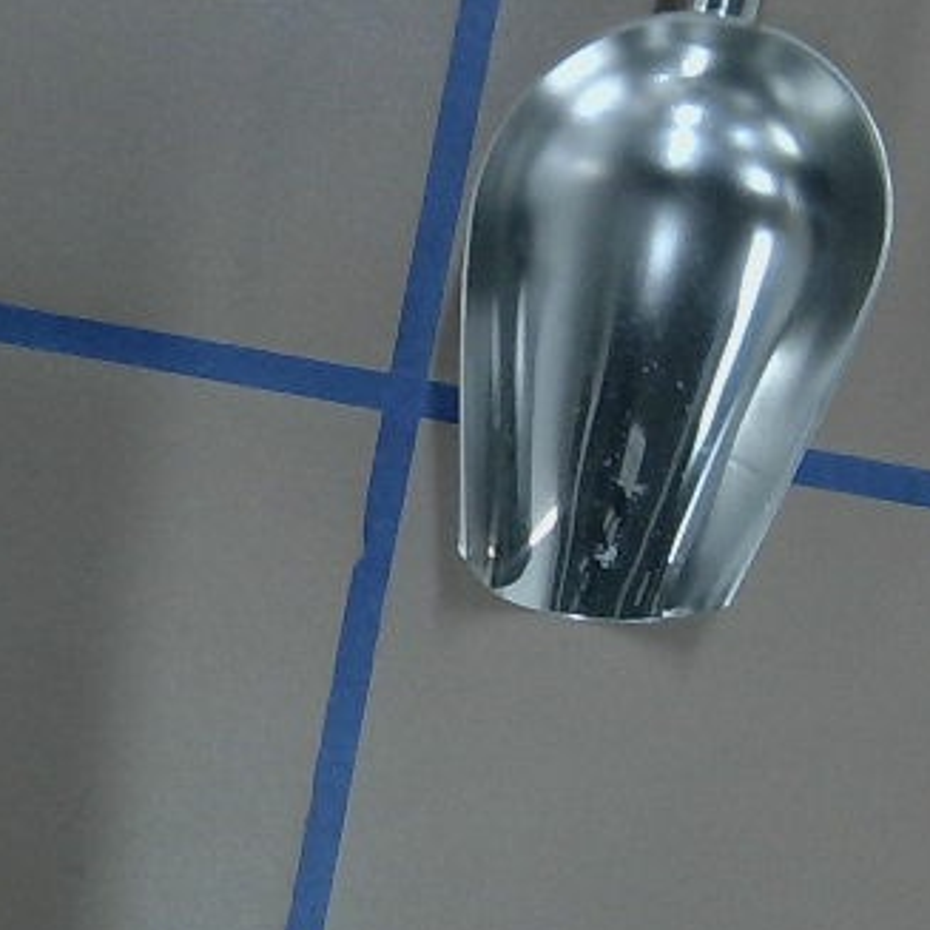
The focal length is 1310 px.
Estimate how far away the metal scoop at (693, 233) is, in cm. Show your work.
True size: about 9.3 cm
Endpoints: (490, 154), (869, 301)
Size in the image = sqrt((869 - 490)^2 + (301 - 154)^2) = 407 px
Distance from the camera = focal length * true size / size in the image = 1310 * 9.3 / 407 = 29.9 cm
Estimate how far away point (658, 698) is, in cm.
34.4
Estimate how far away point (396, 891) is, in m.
0.345
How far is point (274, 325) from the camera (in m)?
0.336
